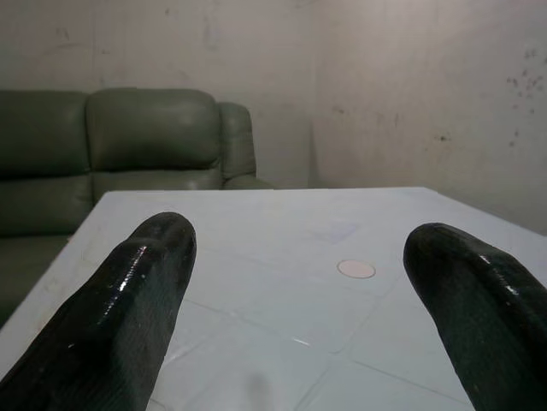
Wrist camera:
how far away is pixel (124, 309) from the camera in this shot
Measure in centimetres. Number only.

6.1

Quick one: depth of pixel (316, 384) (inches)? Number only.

10.7

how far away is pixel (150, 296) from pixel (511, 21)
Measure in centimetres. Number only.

101.4

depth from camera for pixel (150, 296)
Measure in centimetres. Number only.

7.0

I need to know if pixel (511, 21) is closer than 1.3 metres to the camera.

Yep.

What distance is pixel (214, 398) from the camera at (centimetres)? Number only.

25.4

